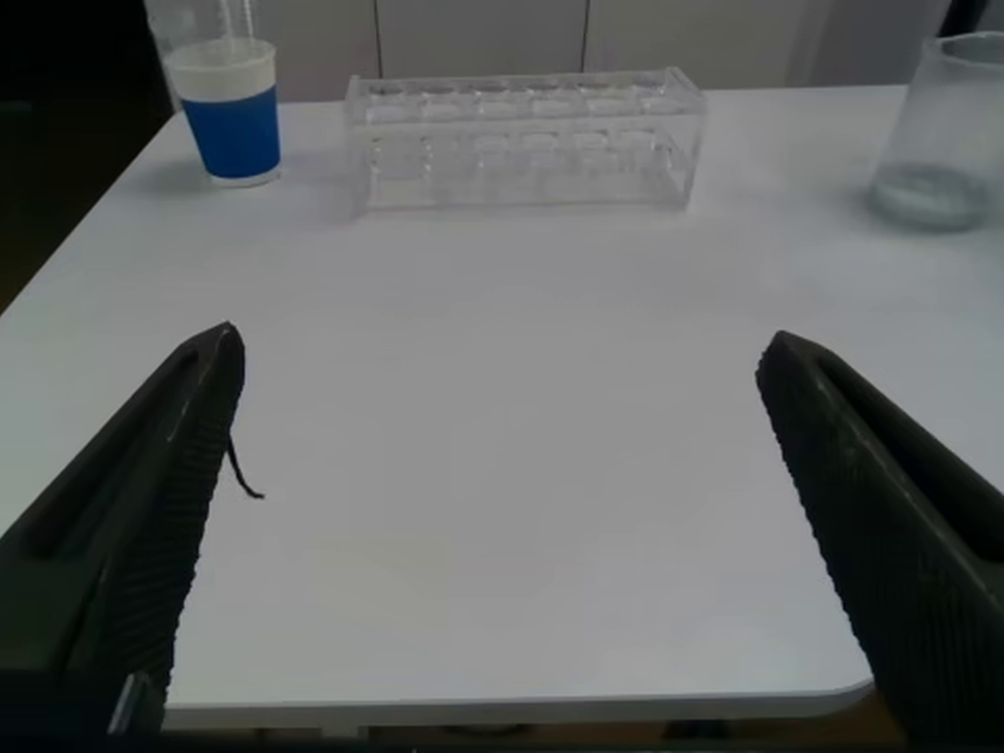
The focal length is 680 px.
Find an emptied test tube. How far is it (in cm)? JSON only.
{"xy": [214, 53], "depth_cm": 45.6}
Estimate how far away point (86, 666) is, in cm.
6.2
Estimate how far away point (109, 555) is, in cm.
6.9
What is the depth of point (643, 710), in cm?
22.6
